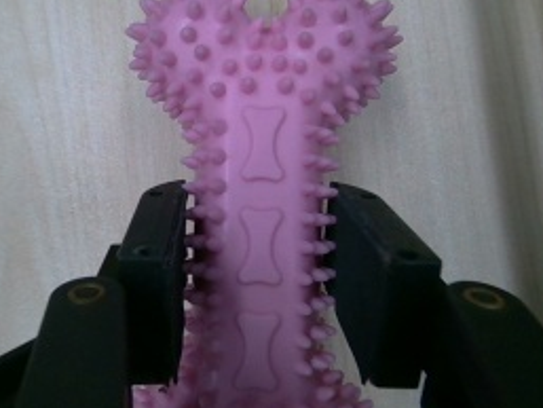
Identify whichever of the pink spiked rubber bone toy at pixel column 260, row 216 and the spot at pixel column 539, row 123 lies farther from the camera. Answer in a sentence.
From the camera's viewpoint, the farther of the pink spiked rubber bone toy at pixel column 260, row 216 and the spot at pixel column 539, row 123 is the spot at pixel column 539, row 123.
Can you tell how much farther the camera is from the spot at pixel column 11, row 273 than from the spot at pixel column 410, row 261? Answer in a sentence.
Taking the spot at pixel column 410, row 261 as the reference, the spot at pixel column 11, row 273 is farther away by 5.0 cm.
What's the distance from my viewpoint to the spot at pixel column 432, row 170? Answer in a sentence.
From where the picture was taken, the spot at pixel column 432, row 170 is about 12.7 cm away.
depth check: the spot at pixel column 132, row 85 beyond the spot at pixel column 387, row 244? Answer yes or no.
Yes.
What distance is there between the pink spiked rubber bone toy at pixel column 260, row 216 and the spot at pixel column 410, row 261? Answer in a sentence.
The Euclidean distance from the pink spiked rubber bone toy at pixel column 260, row 216 to the spot at pixel column 410, row 261 measures 2.4 cm.
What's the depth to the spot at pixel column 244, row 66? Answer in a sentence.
The z-distance from the camera to the spot at pixel column 244, row 66 is 7.8 cm.
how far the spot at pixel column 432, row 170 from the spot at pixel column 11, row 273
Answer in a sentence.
The estimated distance from the spot at pixel column 11, row 273 to the spot at pixel column 432, row 170 is 11.7 cm.
